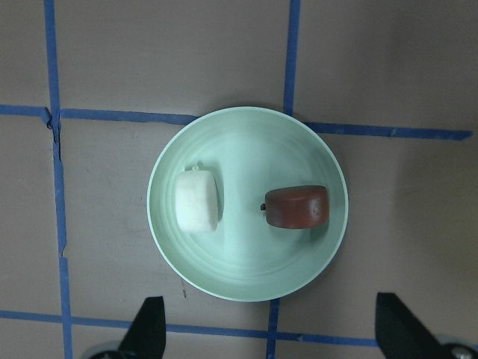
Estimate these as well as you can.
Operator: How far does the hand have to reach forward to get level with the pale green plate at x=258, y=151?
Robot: 20.0 cm
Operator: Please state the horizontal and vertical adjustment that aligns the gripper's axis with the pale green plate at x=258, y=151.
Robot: 0.3 cm right, then 6.5 cm up
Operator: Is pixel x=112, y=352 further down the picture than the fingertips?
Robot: yes
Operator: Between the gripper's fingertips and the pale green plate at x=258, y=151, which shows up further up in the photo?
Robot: the pale green plate at x=258, y=151
